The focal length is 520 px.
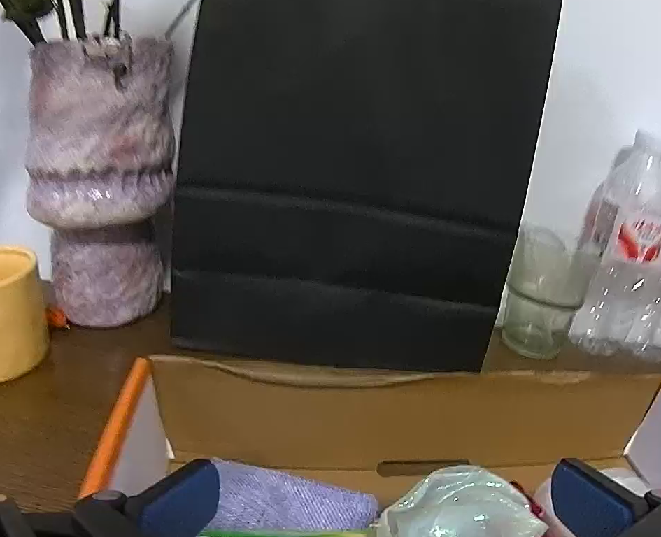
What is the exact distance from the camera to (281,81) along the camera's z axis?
0.350m

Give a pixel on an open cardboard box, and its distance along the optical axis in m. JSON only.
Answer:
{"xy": [404, 418], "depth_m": 0.283}

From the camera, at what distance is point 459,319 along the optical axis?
1.288 feet

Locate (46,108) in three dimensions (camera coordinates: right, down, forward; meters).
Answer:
(-0.218, -0.127, 0.346)

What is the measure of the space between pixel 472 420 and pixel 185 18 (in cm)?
40.3

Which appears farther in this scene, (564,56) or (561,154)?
(561,154)

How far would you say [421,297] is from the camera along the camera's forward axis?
39.1 cm

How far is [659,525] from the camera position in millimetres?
70

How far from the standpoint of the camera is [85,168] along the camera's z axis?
14.17 inches

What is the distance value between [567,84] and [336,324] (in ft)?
1.012

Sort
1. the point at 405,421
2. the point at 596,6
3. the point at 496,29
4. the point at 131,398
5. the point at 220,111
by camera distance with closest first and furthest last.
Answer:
the point at 131,398 < the point at 405,421 < the point at 496,29 < the point at 220,111 < the point at 596,6

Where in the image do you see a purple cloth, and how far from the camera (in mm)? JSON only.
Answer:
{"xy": [292, 499], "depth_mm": 251}

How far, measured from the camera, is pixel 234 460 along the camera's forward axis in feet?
0.941

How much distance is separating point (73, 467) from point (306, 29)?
0.320 metres

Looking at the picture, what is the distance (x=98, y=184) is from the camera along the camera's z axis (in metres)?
0.372

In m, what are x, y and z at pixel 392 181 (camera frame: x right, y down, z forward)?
(0.043, -0.062, 0.366)

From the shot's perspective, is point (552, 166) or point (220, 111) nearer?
point (220, 111)

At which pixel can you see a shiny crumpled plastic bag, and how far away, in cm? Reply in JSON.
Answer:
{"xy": [459, 530], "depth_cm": 16.0}

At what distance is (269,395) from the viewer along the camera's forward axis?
273mm

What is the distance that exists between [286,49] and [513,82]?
0.158 metres

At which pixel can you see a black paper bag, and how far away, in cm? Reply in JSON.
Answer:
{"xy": [360, 161], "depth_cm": 36.3}
